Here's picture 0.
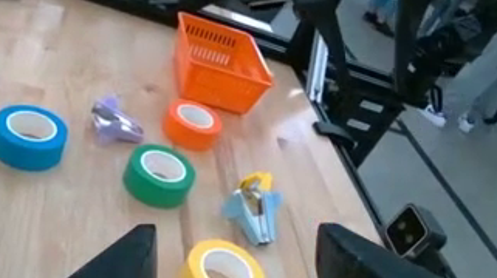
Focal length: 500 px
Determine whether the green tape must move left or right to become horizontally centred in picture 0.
right
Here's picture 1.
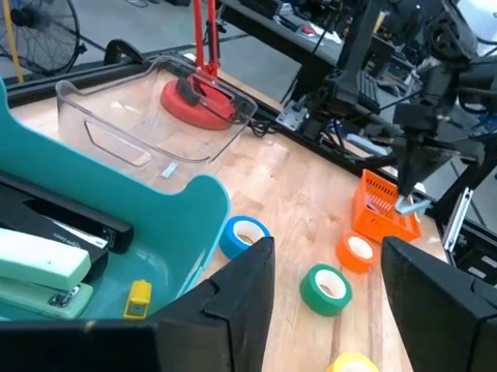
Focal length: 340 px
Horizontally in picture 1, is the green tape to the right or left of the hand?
right
